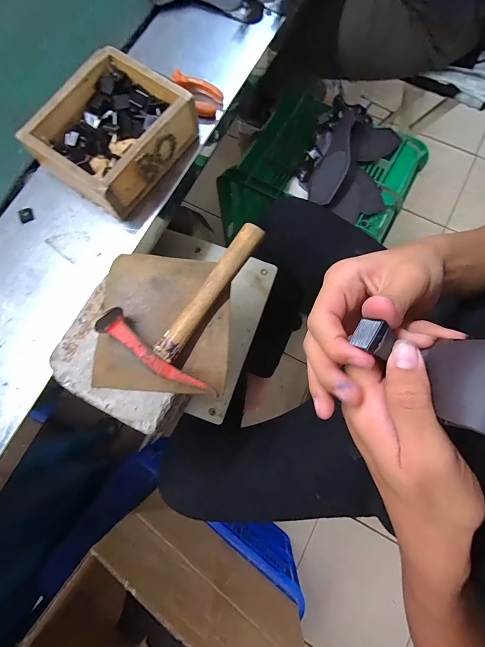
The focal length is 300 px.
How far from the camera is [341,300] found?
19.5 centimetres

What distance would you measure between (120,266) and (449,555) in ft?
1.282

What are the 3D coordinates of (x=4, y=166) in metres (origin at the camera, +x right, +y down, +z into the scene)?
(-0.367, -0.242, 0.463)

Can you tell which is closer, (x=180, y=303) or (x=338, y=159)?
(x=180, y=303)

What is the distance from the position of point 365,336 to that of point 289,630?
0.775 metres

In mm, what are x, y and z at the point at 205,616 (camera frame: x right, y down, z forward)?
(-62, 484, 497)

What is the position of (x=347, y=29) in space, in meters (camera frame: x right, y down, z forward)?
(0.218, -0.609, 0.623)

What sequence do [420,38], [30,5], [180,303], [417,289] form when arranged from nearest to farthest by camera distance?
[417,289]
[180,303]
[30,5]
[420,38]

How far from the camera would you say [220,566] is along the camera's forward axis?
0.646m

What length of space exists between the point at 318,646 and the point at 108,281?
130.1 cm

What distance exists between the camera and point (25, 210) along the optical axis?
0.423 meters

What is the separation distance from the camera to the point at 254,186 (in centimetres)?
66.4

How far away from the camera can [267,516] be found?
477 millimetres

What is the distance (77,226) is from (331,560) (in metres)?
1.321

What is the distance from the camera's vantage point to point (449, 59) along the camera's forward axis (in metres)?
0.649

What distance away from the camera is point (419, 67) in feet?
2.193

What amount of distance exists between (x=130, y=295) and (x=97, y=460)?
27.29 inches

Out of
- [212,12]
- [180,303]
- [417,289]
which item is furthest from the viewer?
[212,12]

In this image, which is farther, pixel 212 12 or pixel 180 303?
pixel 212 12

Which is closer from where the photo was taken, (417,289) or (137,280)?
(417,289)

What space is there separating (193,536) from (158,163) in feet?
2.415

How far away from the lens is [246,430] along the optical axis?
544mm

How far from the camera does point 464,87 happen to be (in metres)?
0.677
